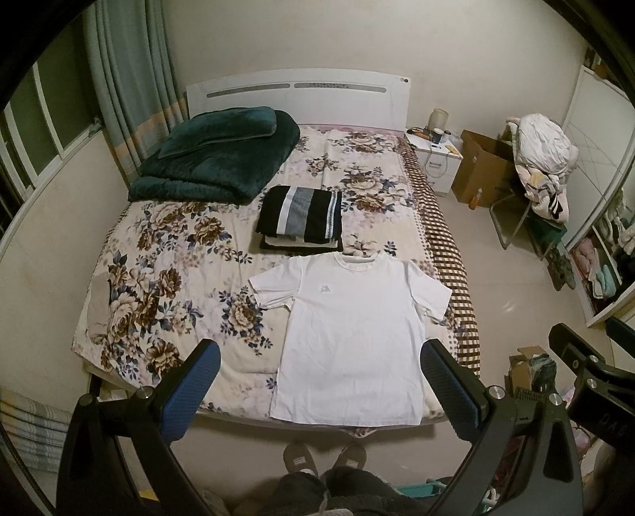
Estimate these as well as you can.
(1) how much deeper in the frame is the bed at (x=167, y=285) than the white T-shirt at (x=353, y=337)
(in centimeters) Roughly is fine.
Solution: 13 cm.
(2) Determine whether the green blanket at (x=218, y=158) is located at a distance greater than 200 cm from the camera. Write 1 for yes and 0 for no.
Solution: 0
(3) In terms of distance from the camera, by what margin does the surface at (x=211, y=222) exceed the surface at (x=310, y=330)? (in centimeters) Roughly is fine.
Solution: 31 cm.
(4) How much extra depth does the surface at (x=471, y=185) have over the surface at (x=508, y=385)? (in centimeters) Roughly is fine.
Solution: 76 cm.
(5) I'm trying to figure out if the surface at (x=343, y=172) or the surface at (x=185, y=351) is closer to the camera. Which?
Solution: The surface at (x=185, y=351).
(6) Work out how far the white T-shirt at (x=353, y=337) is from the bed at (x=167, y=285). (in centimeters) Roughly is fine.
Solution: 80 cm.
